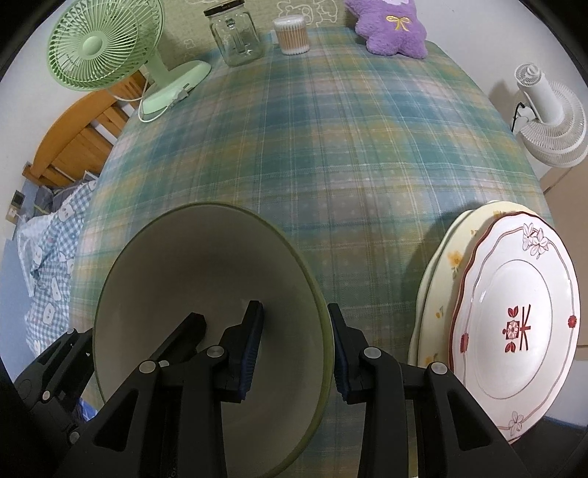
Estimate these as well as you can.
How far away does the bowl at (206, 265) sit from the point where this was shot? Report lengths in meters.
0.116 m.
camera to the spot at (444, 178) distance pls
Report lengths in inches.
6.9 in.
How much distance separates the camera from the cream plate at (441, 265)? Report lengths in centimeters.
11.8 cm.
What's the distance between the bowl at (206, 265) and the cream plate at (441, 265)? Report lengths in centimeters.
13.8 cm.
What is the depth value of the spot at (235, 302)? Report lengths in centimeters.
12.1 cm.
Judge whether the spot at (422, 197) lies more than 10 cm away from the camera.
Yes.
